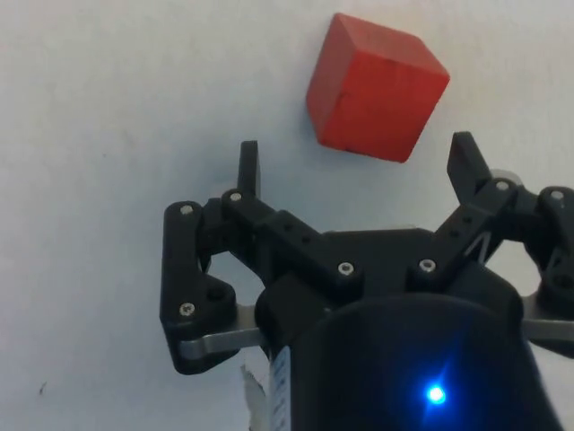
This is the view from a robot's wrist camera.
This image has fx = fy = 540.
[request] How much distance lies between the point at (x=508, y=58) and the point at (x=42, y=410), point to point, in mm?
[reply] 422 mm
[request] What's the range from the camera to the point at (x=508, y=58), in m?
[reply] 0.300 m
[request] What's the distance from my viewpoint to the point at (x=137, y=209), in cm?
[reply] 33.1 cm
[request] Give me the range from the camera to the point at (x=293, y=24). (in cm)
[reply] 27.3 cm
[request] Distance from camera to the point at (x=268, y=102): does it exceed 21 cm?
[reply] Yes
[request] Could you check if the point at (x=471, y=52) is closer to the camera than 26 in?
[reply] Yes
